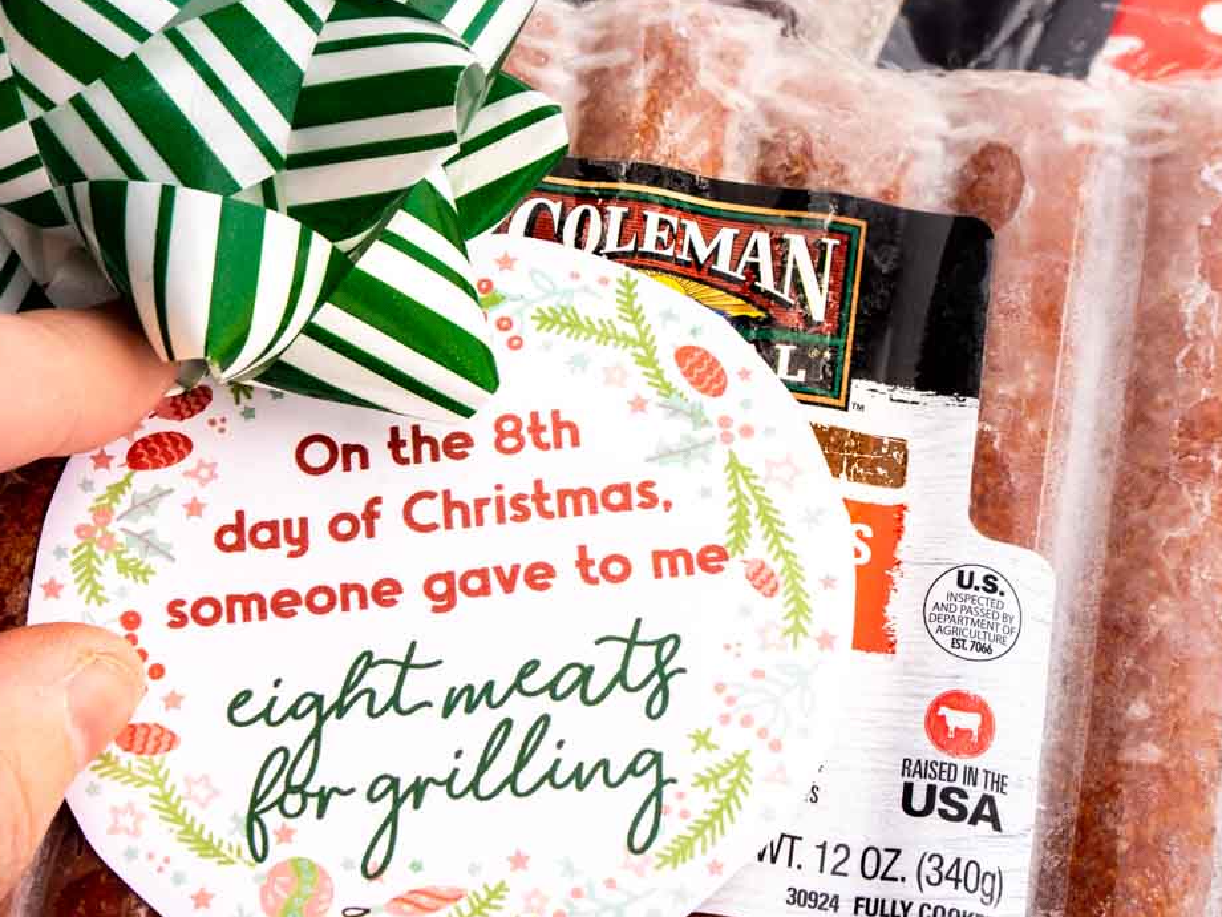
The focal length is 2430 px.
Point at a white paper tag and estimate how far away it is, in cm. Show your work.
Position in the image: (462, 646)
Endpoints: (76, 811), (836, 495)
Size in the image = √((836 - 76)² + (811 - 495)²) = 823 px
Real size ≈ 8.3 cm
Distance from the camera = focal length · real size / size in the image = 2430 · 8.3 / 823 = 24.5 cm
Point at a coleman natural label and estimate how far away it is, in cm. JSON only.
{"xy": [911, 536], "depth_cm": 25.1}
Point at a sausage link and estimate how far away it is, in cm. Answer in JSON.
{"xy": [651, 120], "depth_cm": 25.9}
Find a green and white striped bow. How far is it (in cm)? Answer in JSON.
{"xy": [229, 100], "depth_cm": 22.6}
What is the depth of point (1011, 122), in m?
0.263
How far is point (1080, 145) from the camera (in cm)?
26.1
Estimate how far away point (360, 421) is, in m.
0.251
